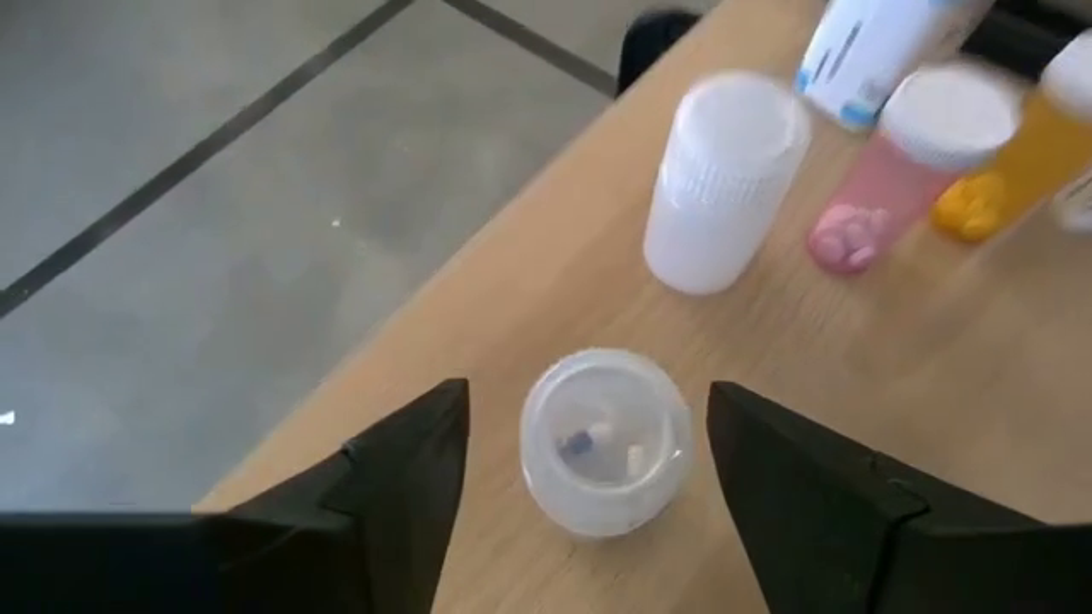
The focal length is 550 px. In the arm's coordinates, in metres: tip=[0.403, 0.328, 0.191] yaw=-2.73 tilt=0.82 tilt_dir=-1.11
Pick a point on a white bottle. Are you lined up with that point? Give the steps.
White bottle: pixel (741, 128)
Spot straight below the gripper: (597, 461)
Gap right in the picture ≈ 0.036 m
Gap up in the picture ≈ 0.065 m
Picture right, in the arm's axes = (cos(yaw), sin(yaw)) = (cos(-2.73), sin(-2.73)) = (-0.916, -0.400)
Picture up, in the arm's axes = (-sin(yaw), cos(yaw)) = (0.400, -0.916)
Move = gap right × picture right + gap up × picture up = 0.036 × (-0.916, -0.400) + 0.065 × (0.400, -0.916) = (-0.007, -0.074) m
Goal = tip + move = (0.403, 0.328) + (-0.007, -0.074) = (0.396, 0.254) m
Distance to move = √((-0.007)² + (-0.074)²) = 0.074 m
Lined up (within 0.02 m)? 0.074 ≥ 0.02, so no
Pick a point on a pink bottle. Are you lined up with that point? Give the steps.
Pink bottle: pixel (949, 118)
Spot straight below the gripper: (597, 461)
Gap right in the picture ≈ 0.085 m
Gap up in the picture ≈ 0.067 m
Picture right, in the arm's axes = (cos(yaw), sin(yaw)) = (cos(-2.73), sin(-2.73)) = (-0.916, -0.400)
Picture up, in the arm's axes = (-sin(yaw), cos(yaw)) = (0.400, -0.916)
Move = gap right × picture right + gap up × picture up = 0.085 × (-0.916, -0.400) + 0.067 × (0.400, -0.916) = (-0.051, -0.095) m
Goal = tip + move = (0.403, 0.328) + (-0.051, -0.095) = (0.352, 0.233) m
Distance to move = √((-0.051)² + (-0.095)²) = 0.108 m
Lined up (within 0.02 m)? 0.108 ≥ 0.02, so no
